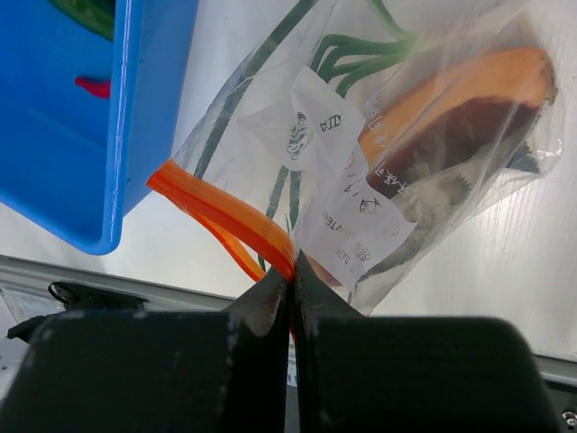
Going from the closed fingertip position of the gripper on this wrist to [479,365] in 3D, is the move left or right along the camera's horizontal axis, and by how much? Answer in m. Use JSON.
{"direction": "right", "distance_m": 0.018}

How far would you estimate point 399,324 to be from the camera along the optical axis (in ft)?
0.110

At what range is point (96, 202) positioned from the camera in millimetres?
374

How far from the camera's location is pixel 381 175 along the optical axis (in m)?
0.296

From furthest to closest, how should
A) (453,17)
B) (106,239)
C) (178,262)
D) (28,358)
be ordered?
(178,262) > (106,239) > (453,17) > (28,358)

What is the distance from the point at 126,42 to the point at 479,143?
0.283m

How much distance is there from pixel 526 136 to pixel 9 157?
507 mm

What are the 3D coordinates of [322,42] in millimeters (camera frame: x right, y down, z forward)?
(27, -146, 309)

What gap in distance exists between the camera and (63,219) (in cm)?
35.0

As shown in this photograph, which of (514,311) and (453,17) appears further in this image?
(514,311)

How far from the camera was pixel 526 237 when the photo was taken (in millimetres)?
339

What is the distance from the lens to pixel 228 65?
13.97 inches

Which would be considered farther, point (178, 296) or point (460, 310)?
point (178, 296)

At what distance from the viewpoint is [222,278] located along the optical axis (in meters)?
0.502

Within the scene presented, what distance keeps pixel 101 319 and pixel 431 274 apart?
0.403 m

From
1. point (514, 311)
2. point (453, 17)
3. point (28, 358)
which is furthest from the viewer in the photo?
point (514, 311)

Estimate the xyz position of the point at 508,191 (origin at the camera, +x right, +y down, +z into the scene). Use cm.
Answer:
(20.1, -1.5, 32.2)

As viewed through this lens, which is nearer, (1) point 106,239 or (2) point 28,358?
(2) point 28,358

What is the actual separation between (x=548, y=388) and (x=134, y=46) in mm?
520

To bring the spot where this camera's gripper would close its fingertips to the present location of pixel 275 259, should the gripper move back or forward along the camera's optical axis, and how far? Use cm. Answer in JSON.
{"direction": "back", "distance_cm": 3.0}

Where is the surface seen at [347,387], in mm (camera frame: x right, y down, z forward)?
(5, 15, 30)

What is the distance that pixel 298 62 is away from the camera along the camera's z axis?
31.5 centimetres

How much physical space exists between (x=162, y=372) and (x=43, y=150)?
0.467 metres

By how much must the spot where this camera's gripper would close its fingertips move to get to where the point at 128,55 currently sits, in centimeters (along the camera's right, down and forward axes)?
(-11.3, -12.4, 9.7)

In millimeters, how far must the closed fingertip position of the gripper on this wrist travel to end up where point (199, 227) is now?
345

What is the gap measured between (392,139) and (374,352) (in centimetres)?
28.3

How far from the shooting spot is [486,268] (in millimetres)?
366
